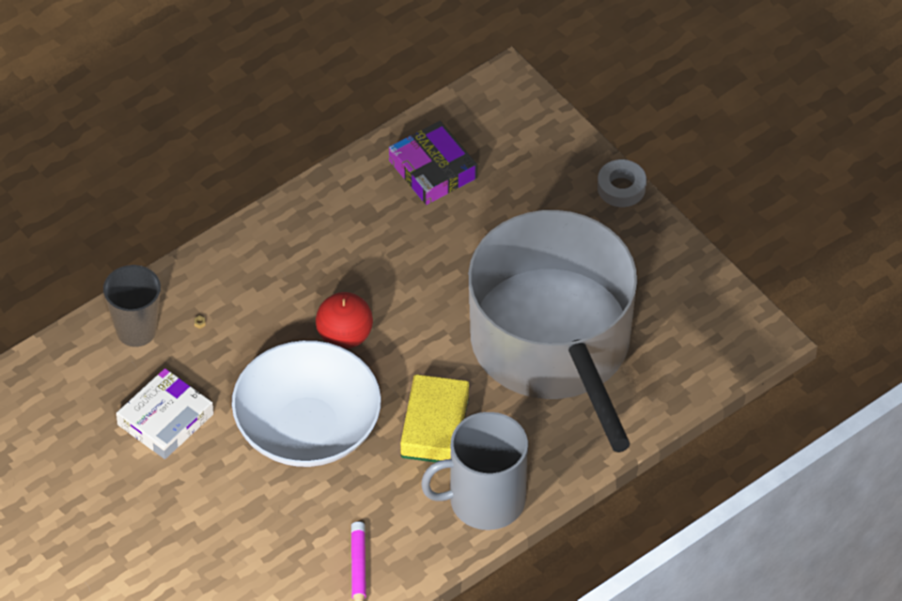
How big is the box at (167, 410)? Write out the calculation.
Actual span ≈ 9.1 cm
Endpoints: (137, 439), (192, 387)
Apparent span = sqrt((192 - 137)^2 + (439 - 387)^2) = 76 px
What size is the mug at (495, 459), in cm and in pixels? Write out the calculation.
Actual span ≈ 13.4 cm
Endpoints: (457, 516), (519, 425)
Apparent span = sqrt((519 - 457)^2 + (516 - 425)^2) = 110 px
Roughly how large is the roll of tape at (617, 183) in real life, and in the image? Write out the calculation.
Actual span ≈ 5.8 cm
Endpoints: (598, 183), (645, 183)
Apparent span = 645 - 598 = 47 px
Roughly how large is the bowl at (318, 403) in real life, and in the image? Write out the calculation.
Actual span ≈ 17.5 cm
Endpoints: (232, 403), (380, 403)
Apparent span = 380 - 232 = 148 px
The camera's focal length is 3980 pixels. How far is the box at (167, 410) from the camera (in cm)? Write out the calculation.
Depth = focal length * actual span / apparent span = 3980 * 9.1 / 76 = 476.6 cm
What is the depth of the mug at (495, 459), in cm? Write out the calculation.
Depth = focal length * actual span / apparent span = 3980 * 13.4 / 110 = 484.8 cm
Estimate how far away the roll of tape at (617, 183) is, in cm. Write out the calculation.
Depth = focal length * actual span / apparent span = 3980 * 5.8 / 47 = 491.1 cm
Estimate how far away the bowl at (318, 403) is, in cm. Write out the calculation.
Depth = focal length * actual span / apparent span = 3980 * 17.5 / 148 = 470.6 cm
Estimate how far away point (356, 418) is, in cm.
473.1
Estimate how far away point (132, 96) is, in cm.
581.6
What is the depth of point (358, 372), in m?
4.744
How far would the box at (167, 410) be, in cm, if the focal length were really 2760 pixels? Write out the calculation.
Depth = focal length * actual span / apparent span = 2760 * 9.1 / 76 = 330.5 cm
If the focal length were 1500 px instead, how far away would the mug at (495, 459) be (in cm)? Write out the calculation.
Depth = focal length * actual span / apparent span = 1500 * 13.4 / 110 = 182.7 cm
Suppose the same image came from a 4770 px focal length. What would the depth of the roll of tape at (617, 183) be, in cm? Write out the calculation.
Depth = focal length * actual span / apparent span = 4770 * 5.8 / 47 = 588.6 cm
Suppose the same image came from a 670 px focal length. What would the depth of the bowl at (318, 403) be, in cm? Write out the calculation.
Depth = focal length * actual span / apparent span = 670 * 17.5 / 148 = 79.2 cm
